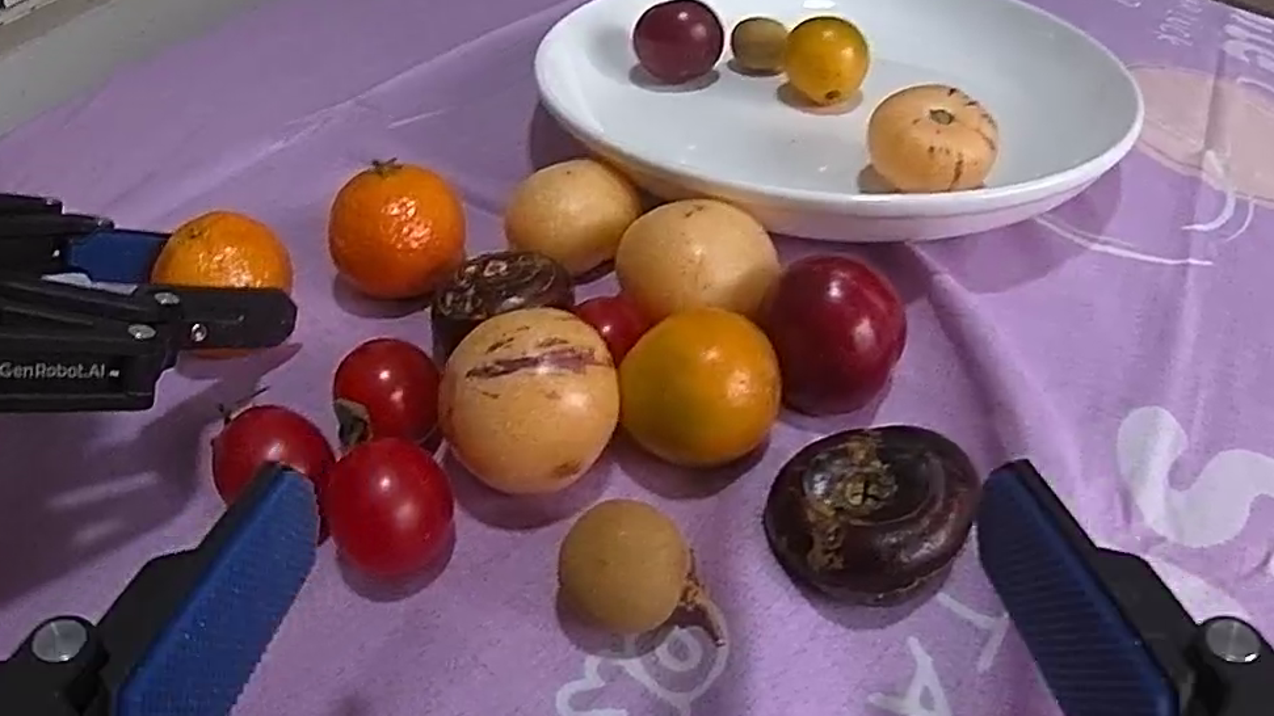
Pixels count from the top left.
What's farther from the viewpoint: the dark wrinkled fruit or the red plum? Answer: red plum
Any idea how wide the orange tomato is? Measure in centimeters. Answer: 4
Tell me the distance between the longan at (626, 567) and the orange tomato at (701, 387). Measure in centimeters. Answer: 5
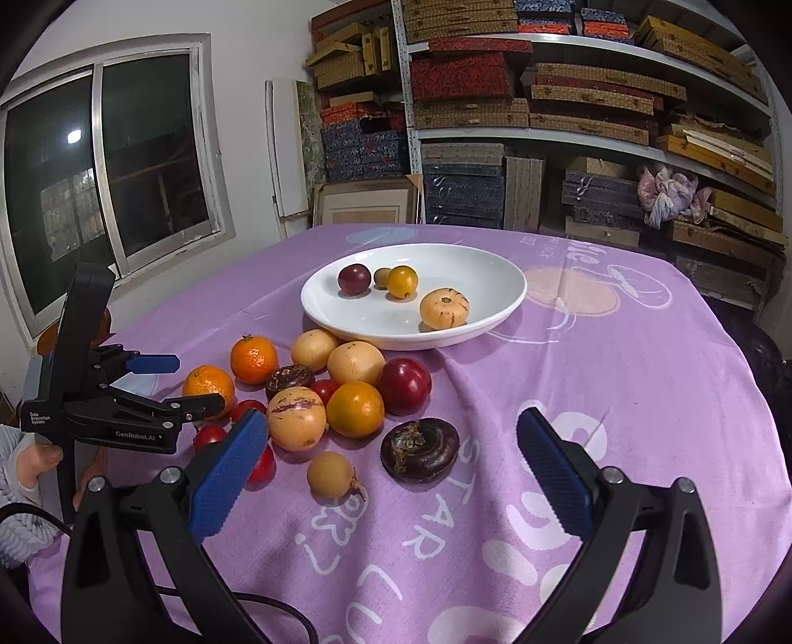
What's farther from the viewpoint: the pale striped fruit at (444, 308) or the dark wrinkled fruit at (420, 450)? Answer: pale striped fruit
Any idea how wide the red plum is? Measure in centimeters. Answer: 4
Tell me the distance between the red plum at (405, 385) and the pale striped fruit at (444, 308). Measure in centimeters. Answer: 10
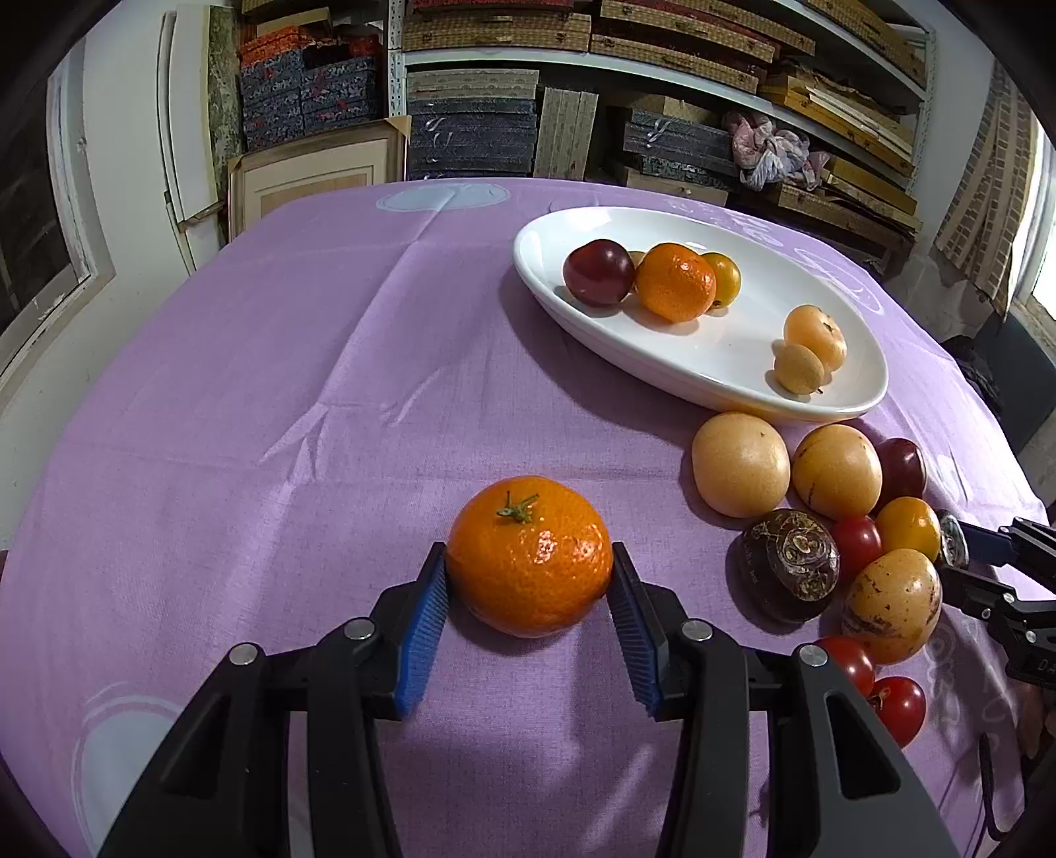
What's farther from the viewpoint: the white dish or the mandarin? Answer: white dish
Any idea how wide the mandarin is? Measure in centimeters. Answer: 4
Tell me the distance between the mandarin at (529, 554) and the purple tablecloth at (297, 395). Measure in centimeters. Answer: 15
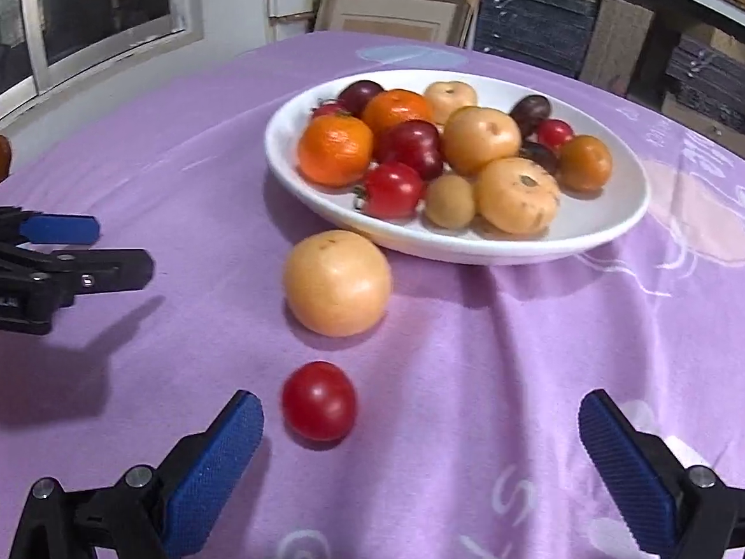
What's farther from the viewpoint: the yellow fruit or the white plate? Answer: white plate
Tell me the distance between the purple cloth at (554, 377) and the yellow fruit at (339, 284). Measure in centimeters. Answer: 10
